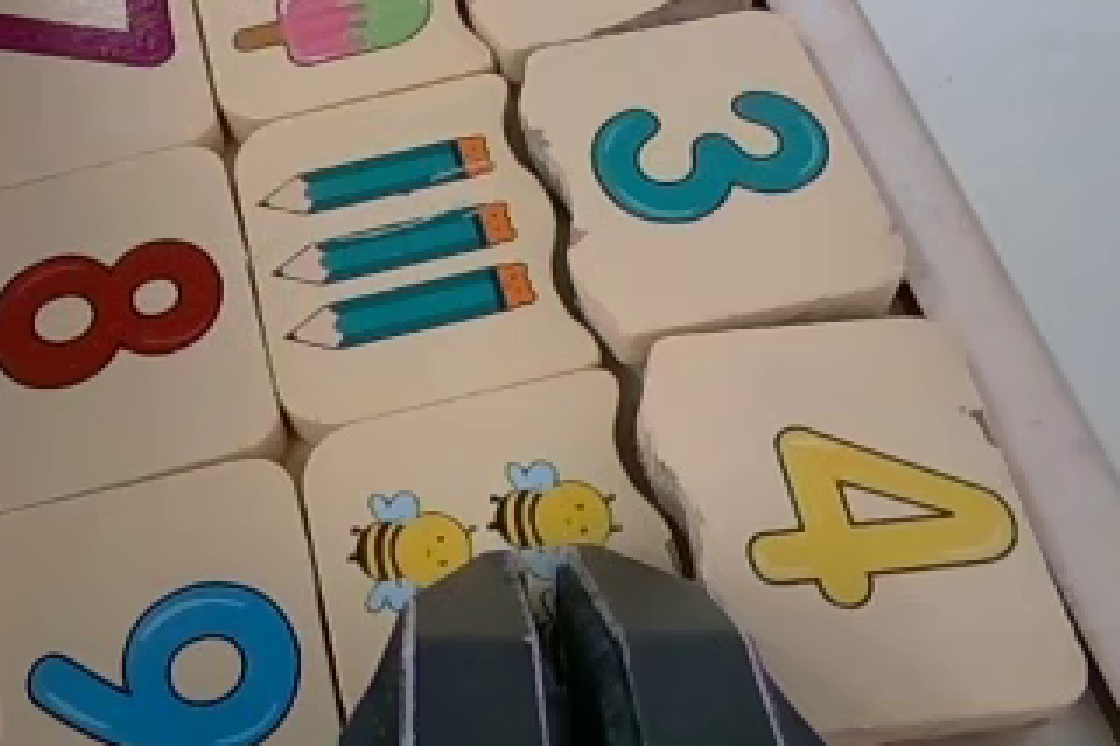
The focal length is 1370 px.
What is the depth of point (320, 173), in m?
0.128
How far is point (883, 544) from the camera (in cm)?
10.5
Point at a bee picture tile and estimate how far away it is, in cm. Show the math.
Position in the image: (463, 520)
Edges: (320, 579), (629, 467)
Apparent span = √((629 − 320)² + (579 − 467)²) = 329 px
Physical span ≈ 2.7 cm
Depth = focal length × physical span / apparent span = 1370 × 2.7 / 329 = 11.2 cm
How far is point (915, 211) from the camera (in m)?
0.122
